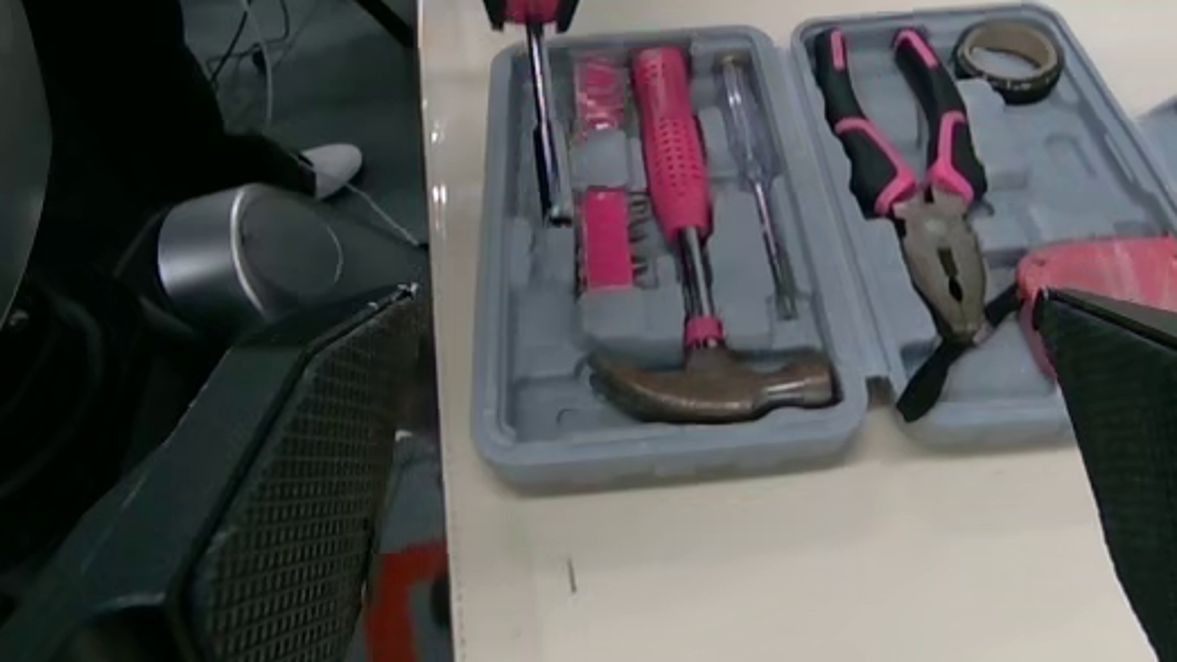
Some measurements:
Measuring sideways from the tape roll, which edge of the frame, right or left, could a ruler reach in the shortest distance? Right.
Should the camera pan right to bring the case at (1078,170) to the centre of the shot? Yes.
